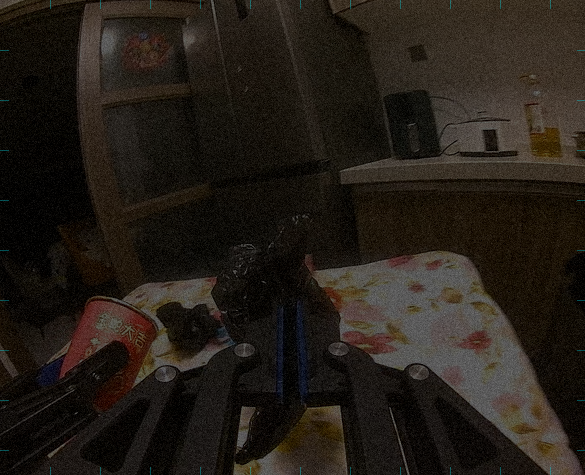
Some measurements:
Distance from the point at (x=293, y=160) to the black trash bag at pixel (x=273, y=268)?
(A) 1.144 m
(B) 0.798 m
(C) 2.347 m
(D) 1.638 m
B
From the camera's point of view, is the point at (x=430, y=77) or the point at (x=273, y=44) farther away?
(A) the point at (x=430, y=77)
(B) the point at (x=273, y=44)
A
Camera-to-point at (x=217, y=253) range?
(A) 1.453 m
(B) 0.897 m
A
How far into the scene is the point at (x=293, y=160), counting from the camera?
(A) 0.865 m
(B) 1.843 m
A
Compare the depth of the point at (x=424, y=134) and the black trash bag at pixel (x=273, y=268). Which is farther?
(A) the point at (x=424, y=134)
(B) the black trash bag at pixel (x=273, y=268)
A
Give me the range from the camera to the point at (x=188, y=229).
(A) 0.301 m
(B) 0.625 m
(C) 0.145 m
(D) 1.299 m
D
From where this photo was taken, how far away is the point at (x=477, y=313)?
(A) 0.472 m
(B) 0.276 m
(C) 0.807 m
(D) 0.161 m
B
